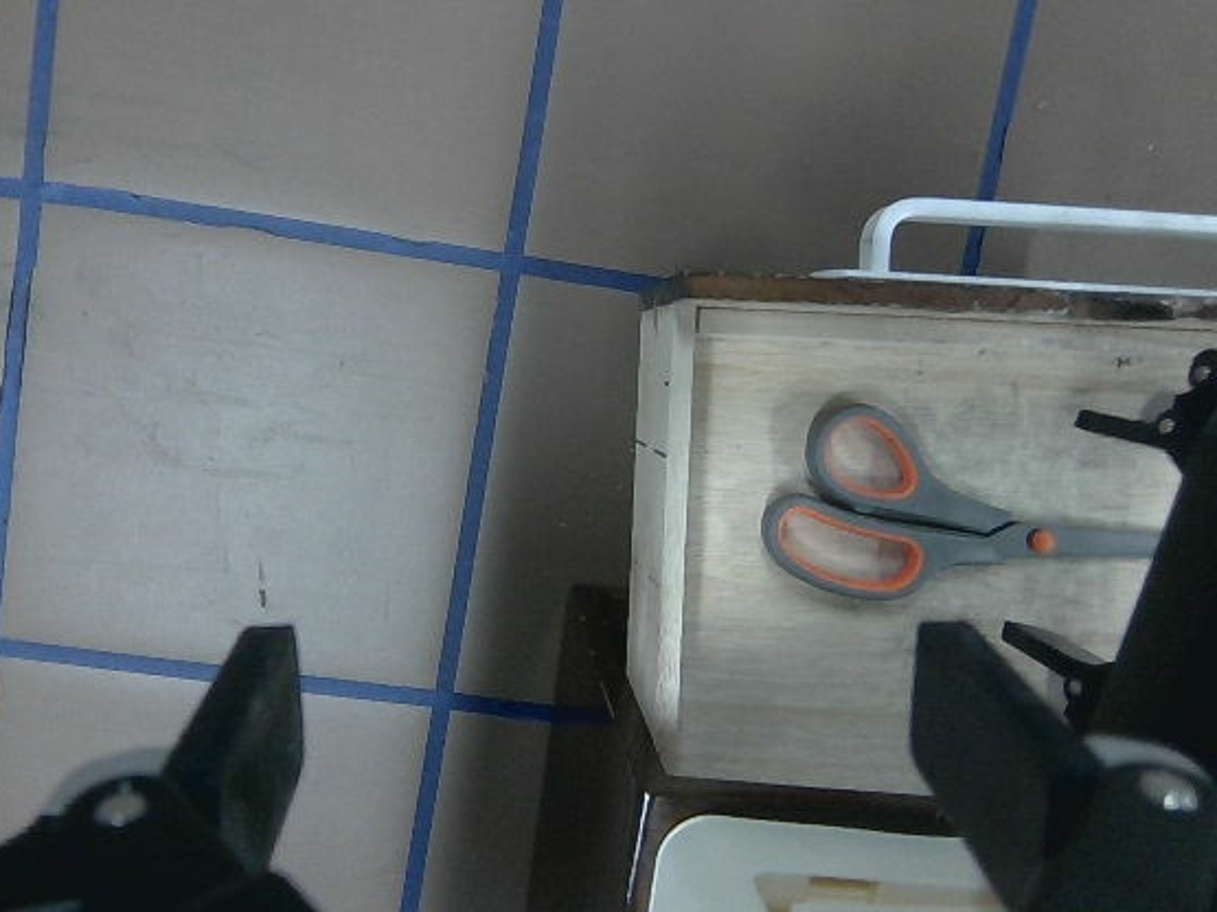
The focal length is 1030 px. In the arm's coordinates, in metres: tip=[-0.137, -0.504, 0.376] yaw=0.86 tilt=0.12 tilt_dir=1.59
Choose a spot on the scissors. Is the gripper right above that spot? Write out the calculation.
Scissors: pixel (908, 518)
Spot straight below the gripper: (507, 367)
Error right in the picture ≈ 0.161 m
Error up in the picture ≈ -0.053 m
Picture right, in the arm's axes = (cos(yaw), sin(yaw)) = (cos(0.86), sin(0.86)) = (0.652, 0.758)
Picture up, in the arm's axes = (-sin(yaw), cos(yaw)) = (-0.758, 0.652)
Move = error right * picture right + error up * picture up = 0.161 * (0.652, 0.758) + (-0.053) * (-0.758, 0.652) = (0.145, 0.087) m
Goal = tip + move = (-0.137, -0.504) + (0.145, 0.087) = (0.008, -0.417) m
Distance to move = sqrt(0.145^2 + 0.087^2) = 0.169 m
Lined up (within 0.02 m)? 0.169 >= 0.02, so no
